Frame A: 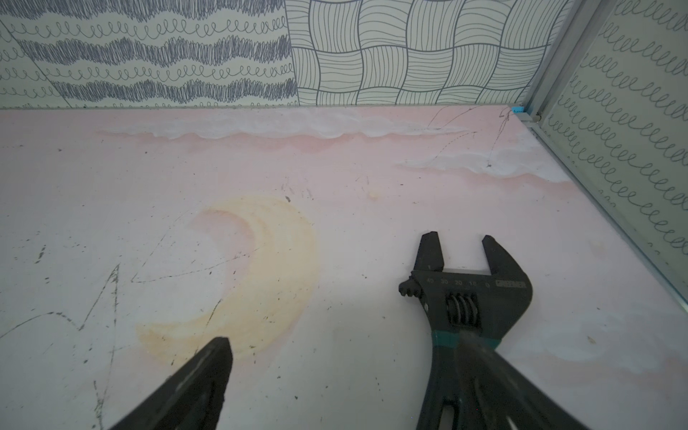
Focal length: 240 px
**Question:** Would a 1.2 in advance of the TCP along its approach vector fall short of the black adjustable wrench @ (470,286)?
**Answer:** yes

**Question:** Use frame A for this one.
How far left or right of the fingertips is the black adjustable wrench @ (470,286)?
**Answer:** 3.6 in to the right

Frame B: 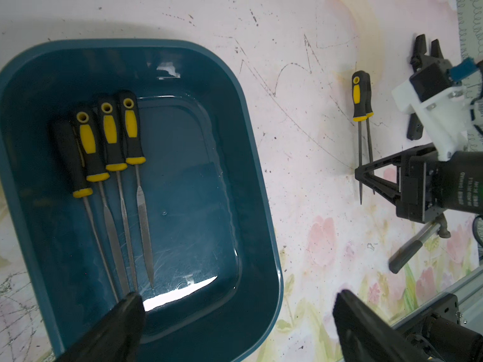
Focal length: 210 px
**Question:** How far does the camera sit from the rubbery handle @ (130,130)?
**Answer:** 7.6 in

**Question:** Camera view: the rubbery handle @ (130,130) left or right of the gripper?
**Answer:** left

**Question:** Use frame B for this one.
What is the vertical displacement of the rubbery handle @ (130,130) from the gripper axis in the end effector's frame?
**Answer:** 1.6 in up

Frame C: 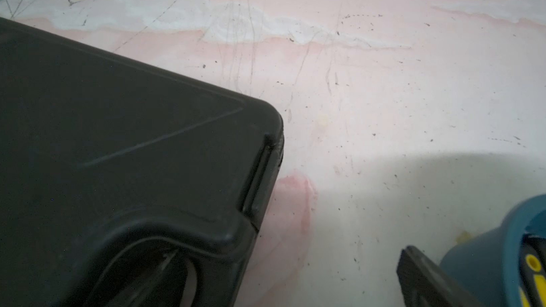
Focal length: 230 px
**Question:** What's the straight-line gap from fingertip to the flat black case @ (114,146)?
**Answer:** 3.4 in

